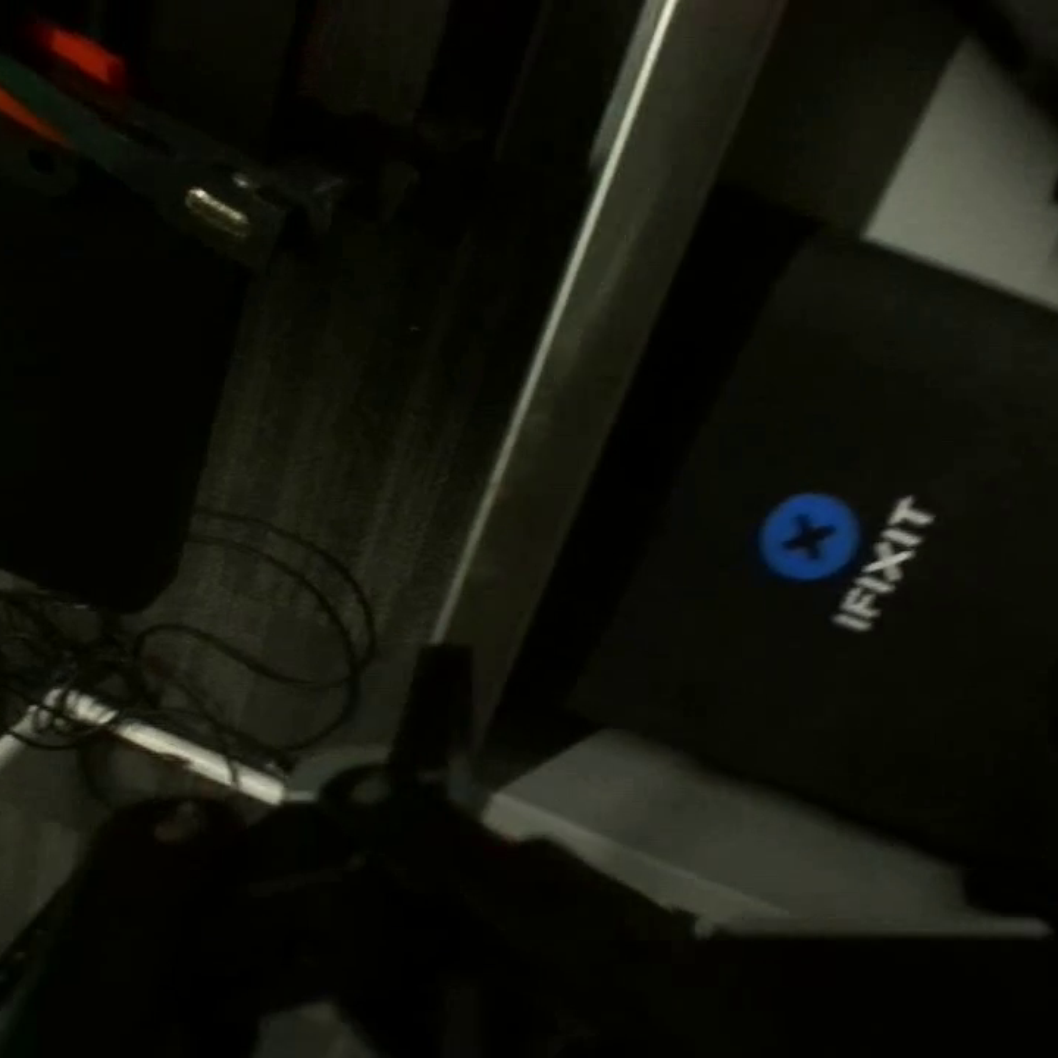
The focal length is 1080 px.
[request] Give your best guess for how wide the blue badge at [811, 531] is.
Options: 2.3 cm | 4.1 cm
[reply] 2.3 cm
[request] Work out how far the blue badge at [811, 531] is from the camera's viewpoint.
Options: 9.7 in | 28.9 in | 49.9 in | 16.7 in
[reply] 9.7 in
